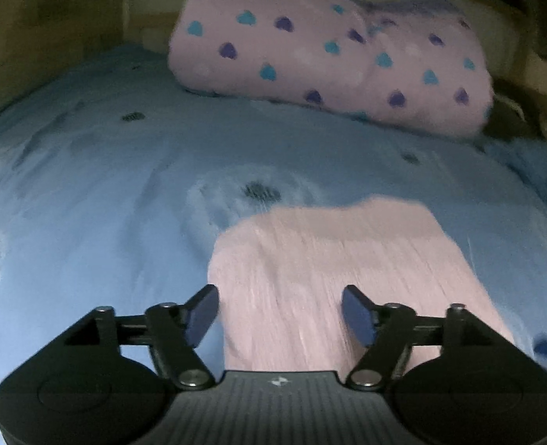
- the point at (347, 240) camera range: 23 cm.
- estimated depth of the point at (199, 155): 43 cm.
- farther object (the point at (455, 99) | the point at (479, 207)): The point at (455, 99).
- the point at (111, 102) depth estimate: 63 cm.
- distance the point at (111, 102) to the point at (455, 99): 87 cm.
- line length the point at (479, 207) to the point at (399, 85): 35 cm.
